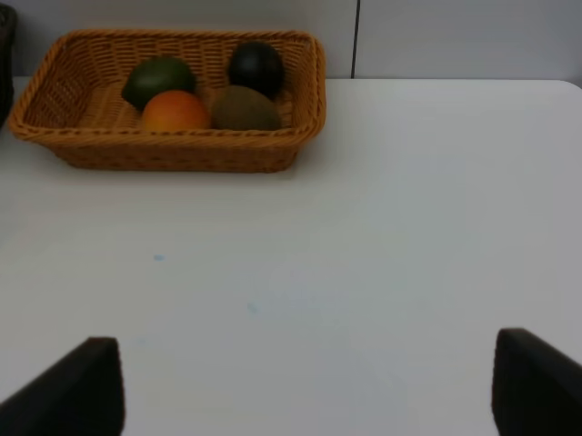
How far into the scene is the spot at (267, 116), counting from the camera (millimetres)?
The camera is 481 millimetres from the spot at (267, 116).
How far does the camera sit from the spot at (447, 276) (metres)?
It's roughly 0.418 metres from the lens.
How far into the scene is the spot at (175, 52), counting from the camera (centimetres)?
Depth: 57.1 centimetres.
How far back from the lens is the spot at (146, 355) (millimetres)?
Roughly 374 millimetres from the viewpoint.
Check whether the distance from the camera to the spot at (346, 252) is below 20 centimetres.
no
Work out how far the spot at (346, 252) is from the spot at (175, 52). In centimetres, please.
Roughly 29.3 centimetres.
